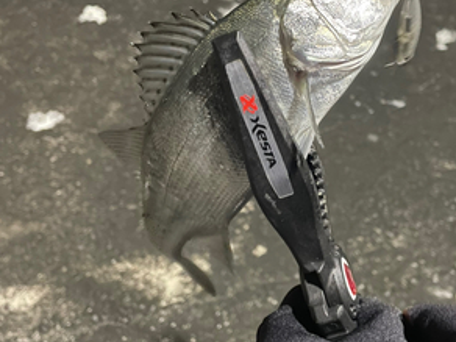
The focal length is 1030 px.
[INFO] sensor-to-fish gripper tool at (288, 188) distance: 0.477 m.
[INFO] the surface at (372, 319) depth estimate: 0.536 m.
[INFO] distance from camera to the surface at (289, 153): 0.468 m.
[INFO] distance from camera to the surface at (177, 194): 0.497 m.
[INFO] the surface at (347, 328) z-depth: 0.538 m.
